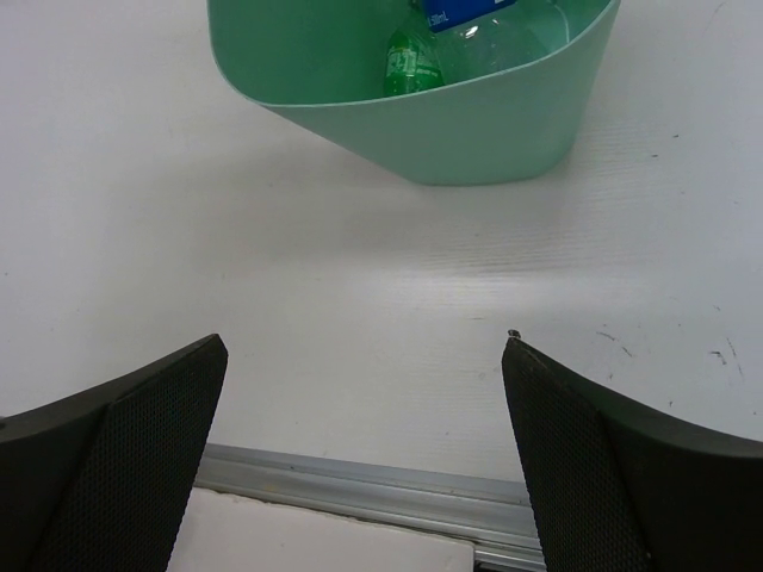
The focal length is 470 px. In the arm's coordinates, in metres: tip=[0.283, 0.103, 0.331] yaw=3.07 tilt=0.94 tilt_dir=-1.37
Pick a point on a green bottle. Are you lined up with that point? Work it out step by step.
Green bottle: pixel (414, 72)
Going straight down, the gripper lands at: (491, 313)
Gap right in the picture ≈ -0.062 m
Gap up in the picture ≈ 0.219 m
Picture right, in the arm's axes = (cos(yaw), sin(yaw)) = (cos(3.07), sin(3.07)) = (-0.997, 0.072)
Picture up, in the arm's axes = (-sin(yaw), cos(yaw)) = (-0.072, -0.997)
Move = gap right · picture right + gap up · picture up = -0.062 · (-0.997, 0.072) + 0.219 · (-0.072, -0.997) = (0.046, -0.223) m
New position = tip + move = (0.283, 0.103) + (0.046, -0.223) = (0.329, -0.120) m
Length of the move = √(0.046² + (-0.223)²) = 0.228 m
Lined up (within 0.02 m)? 0.228 ≥ 0.02, so no
